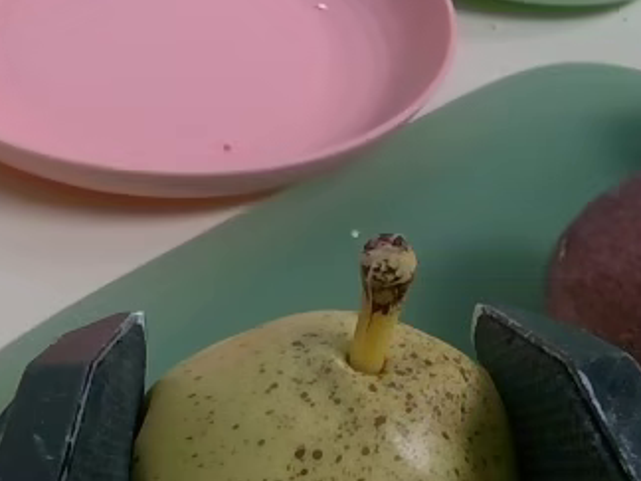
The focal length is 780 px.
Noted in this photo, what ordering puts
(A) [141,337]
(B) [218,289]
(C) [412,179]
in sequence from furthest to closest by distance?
(C) [412,179], (B) [218,289], (A) [141,337]

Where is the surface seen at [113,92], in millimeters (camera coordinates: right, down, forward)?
(-65, -46, 240)

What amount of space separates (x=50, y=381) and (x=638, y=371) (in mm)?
60

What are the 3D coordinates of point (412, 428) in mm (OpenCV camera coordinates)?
(10, 20, 84)

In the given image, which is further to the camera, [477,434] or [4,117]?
[4,117]

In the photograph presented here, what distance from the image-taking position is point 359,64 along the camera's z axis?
270mm

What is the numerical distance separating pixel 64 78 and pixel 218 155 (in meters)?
0.06

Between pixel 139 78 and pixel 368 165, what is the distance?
79mm

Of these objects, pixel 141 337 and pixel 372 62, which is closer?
pixel 141 337

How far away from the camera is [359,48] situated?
277 mm

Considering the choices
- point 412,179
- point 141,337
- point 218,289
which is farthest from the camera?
point 412,179

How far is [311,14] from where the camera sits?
28.9 centimetres

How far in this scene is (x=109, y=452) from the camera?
0.08 metres

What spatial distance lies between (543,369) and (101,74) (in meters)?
0.20

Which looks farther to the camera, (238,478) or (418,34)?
(418,34)

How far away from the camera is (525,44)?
1.014ft

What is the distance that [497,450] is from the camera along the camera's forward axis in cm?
9.0

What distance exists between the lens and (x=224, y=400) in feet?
0.28

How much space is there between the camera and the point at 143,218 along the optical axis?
0.682 ft

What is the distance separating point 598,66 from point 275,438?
0.862 feet

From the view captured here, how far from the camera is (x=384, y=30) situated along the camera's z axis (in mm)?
282

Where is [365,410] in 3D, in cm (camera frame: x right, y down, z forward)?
(0.5, 1.8, 8.4)
